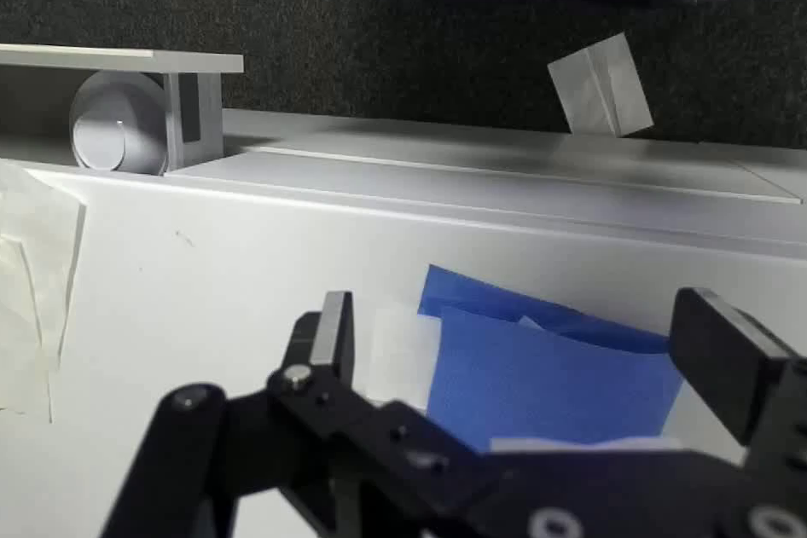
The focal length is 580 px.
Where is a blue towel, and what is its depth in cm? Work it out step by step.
Location: (526, 382)
Edges: (435, 370), (663, 424)
Size in pixels = √((663 − 435)² + (424 − 370)²) = 234 px
True size ≈ 15.7 cm
Distance from the camera = focal length × true size / size in pixels = 580 × 15.7 / 234 = 38.9 cm
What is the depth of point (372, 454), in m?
0.087
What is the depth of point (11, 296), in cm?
56.0
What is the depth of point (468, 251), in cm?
42.7
